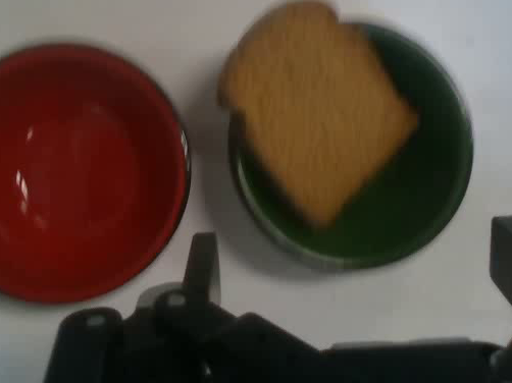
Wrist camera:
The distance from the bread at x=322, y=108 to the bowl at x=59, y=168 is 7 in.
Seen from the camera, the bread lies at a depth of 15 in.
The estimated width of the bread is 4 in.
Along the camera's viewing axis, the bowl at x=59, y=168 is 16 in out.
